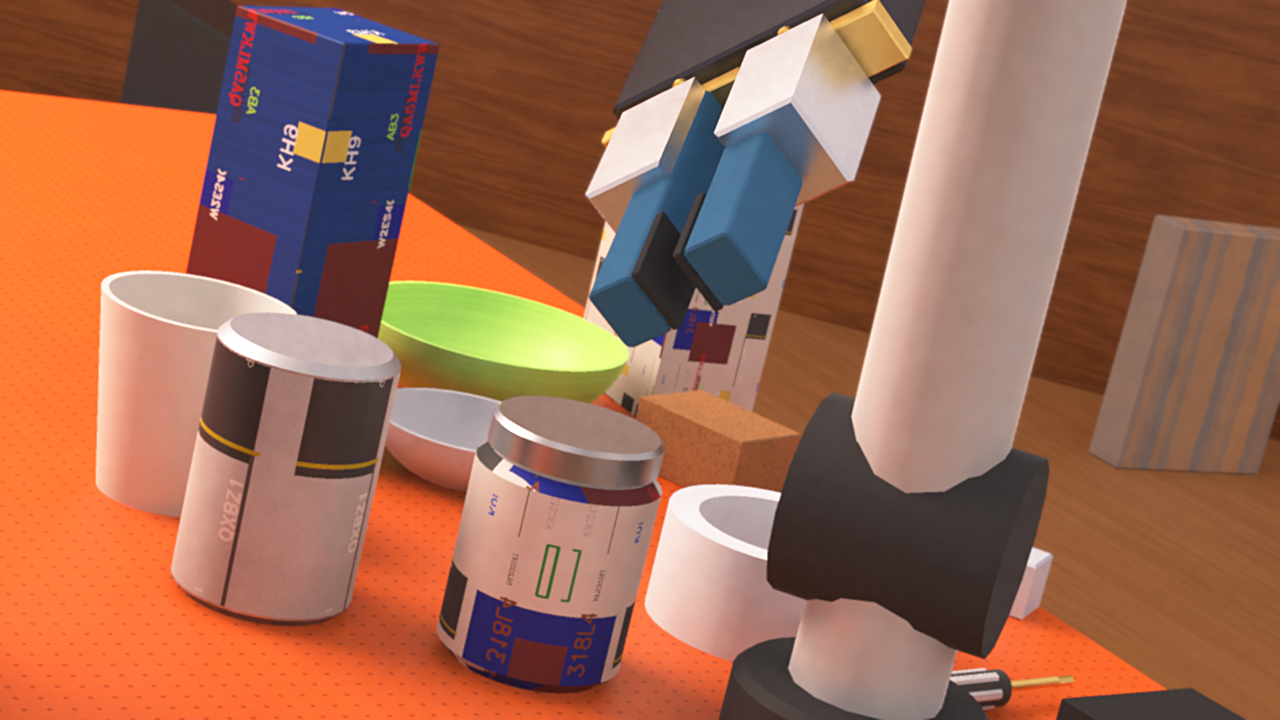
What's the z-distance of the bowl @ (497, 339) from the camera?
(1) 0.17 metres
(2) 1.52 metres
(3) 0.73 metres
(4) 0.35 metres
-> 2
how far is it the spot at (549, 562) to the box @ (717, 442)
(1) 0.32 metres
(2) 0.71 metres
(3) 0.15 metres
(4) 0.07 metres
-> 1
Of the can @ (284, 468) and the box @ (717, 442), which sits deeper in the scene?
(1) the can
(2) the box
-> 2
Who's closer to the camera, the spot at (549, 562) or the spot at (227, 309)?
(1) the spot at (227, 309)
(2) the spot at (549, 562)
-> 2
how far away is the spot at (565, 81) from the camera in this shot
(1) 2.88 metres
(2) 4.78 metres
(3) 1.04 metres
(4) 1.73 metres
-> 2
